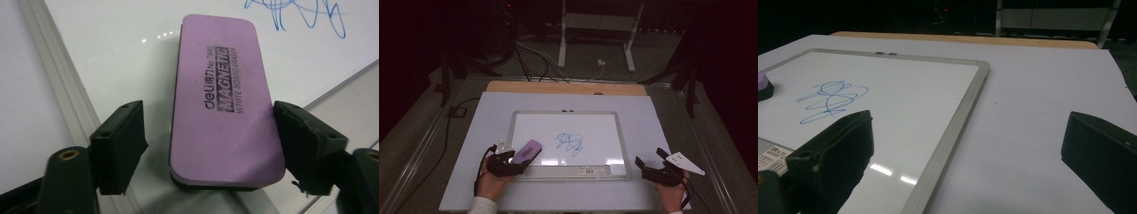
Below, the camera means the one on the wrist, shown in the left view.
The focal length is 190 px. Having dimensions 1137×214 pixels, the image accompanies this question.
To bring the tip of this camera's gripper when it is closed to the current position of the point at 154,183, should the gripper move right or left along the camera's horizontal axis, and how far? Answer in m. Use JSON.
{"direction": "left", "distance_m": 0.030}

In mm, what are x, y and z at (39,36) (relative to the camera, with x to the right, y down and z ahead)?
(-112, -53, 144)

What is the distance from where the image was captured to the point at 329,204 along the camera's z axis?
0.382 ft

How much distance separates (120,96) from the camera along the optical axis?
0.13m

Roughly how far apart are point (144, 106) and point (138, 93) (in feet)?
0.03

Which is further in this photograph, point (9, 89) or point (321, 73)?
point (321, 73)

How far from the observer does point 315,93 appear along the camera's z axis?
15.7 cm

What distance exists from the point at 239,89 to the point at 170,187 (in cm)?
6.8

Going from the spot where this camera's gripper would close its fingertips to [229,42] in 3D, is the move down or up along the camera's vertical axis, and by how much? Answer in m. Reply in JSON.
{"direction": "up", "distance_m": 0.048}

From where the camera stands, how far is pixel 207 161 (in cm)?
8.0

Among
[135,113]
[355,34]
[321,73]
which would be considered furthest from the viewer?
[355,34]

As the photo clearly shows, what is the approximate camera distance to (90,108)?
123 millimetres

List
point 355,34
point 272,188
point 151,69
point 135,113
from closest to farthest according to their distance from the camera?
point 135,113, point 272,188, point 151,69, point 355,34

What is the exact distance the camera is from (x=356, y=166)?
0.192 ft

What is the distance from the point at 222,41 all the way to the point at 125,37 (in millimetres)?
81

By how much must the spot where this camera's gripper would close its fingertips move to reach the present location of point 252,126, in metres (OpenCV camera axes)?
(0.020, 0.002, -0.024)

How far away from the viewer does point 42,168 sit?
0.11 m

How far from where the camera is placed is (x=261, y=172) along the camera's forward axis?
0.265 ft

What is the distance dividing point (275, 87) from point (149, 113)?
100 mm

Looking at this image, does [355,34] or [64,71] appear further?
[355,34]

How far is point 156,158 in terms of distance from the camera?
0.12 m

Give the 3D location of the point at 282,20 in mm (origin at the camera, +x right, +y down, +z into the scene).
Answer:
(92, -87, 192)

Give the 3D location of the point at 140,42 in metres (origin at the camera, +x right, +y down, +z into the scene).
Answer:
(-0.039, -0.052, 0.155)

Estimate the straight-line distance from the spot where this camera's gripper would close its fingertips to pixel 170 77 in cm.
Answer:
4.9

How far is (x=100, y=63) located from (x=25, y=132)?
6.4 cm

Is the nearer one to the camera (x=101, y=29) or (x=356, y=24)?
(x=101, y=29)

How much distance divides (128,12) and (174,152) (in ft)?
0.47
